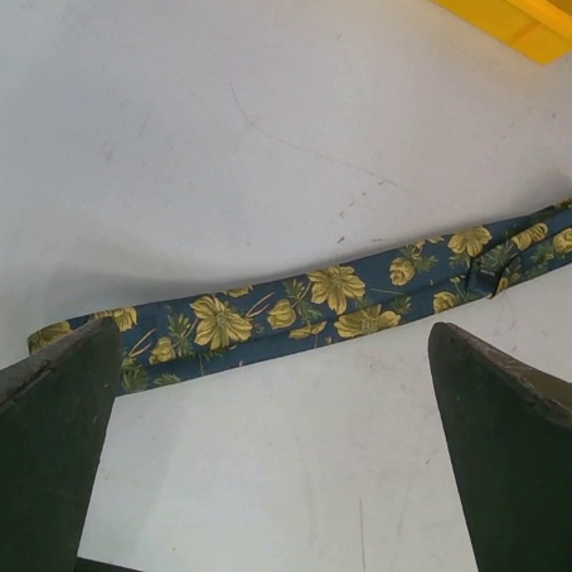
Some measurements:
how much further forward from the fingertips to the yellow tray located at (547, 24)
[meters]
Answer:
0.370
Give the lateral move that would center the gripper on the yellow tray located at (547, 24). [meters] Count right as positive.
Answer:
0.233
